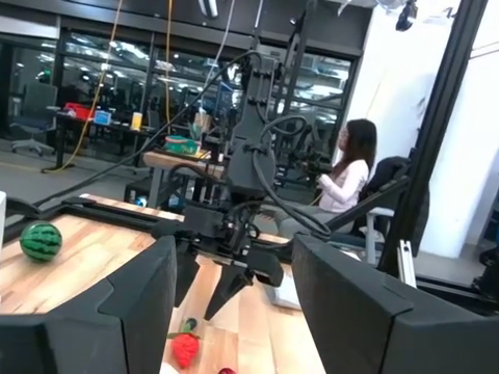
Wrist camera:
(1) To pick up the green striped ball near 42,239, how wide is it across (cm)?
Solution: 6.0
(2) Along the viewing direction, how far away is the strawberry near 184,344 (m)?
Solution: 0.376
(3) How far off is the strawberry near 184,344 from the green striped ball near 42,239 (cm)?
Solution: 28.5
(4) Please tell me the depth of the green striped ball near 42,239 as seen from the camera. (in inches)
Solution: 20.4
